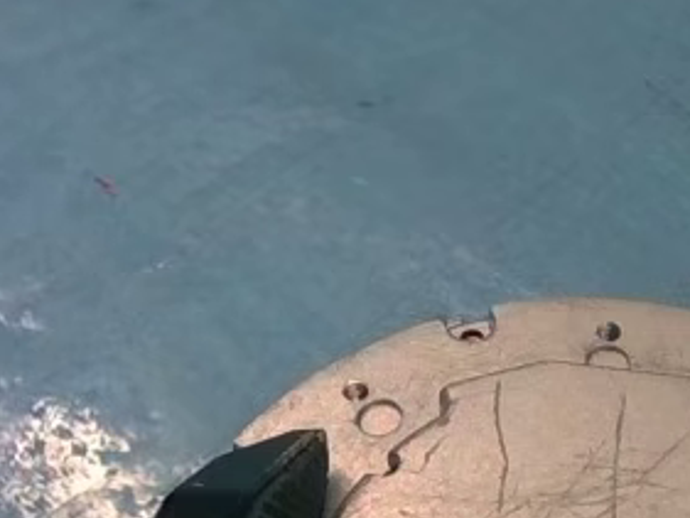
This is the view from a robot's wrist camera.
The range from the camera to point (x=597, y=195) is 19.6 cm.
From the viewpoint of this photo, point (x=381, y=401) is 11.2 cm away.
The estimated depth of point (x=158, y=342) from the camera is 18.2 cm.
